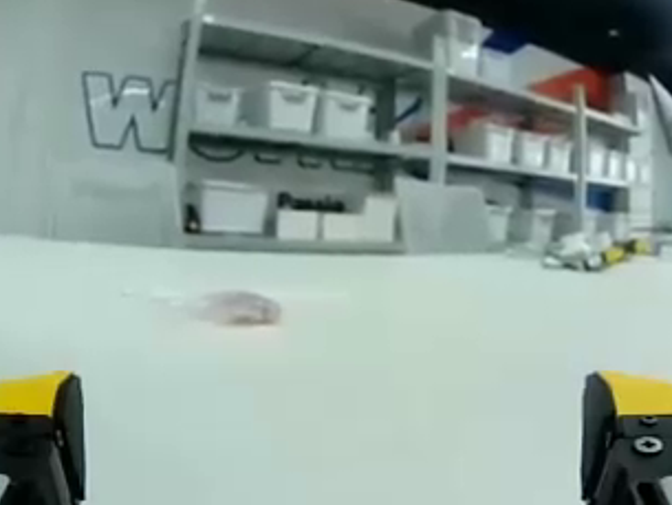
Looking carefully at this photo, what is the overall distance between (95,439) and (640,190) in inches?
243.38

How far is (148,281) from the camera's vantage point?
67.1 cm

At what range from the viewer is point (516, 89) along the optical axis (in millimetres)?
3789

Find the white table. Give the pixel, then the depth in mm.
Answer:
(347, 420), 271 mm

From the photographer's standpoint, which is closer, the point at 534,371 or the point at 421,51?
the point at 534,371

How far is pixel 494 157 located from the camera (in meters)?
3.88

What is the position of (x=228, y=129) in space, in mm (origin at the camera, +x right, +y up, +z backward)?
(-682, 763, -2795)

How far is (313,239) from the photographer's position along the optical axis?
3.23 metres

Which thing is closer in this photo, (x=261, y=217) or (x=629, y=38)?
(x=261, y=217)

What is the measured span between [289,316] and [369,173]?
142.32 inches

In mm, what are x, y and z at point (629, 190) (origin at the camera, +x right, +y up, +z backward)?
(3592, 618, -4855)

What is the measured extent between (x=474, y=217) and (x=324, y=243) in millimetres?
1444

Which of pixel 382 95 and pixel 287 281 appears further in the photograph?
pixel 382 95

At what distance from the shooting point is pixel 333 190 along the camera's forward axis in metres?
3.92

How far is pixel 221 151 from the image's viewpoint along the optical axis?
3475 mm

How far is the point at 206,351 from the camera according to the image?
1.251 ft

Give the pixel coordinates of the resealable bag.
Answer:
(228,307)

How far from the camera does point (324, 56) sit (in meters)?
3.22

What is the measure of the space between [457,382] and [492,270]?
2.816 ft
